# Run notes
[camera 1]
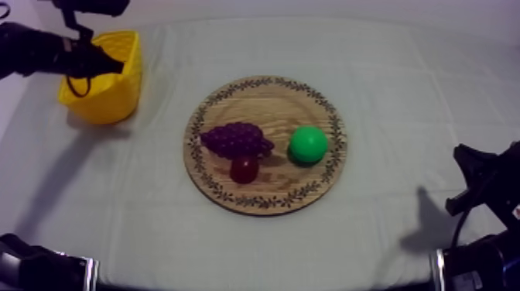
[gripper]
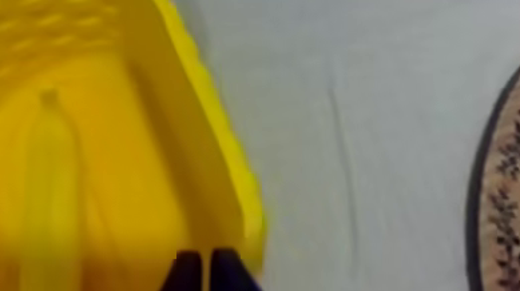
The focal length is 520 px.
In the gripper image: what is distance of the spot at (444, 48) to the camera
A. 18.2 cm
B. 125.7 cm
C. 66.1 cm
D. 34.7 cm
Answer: D.
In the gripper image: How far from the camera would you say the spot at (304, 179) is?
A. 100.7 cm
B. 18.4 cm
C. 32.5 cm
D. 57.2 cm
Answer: C.
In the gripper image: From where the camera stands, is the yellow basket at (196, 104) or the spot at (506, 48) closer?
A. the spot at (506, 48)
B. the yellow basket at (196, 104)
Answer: B.
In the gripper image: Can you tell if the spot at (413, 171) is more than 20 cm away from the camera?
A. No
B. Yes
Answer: B.
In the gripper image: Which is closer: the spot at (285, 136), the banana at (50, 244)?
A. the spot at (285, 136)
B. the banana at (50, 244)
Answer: B.
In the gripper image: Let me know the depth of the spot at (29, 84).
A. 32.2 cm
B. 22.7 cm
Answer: A.
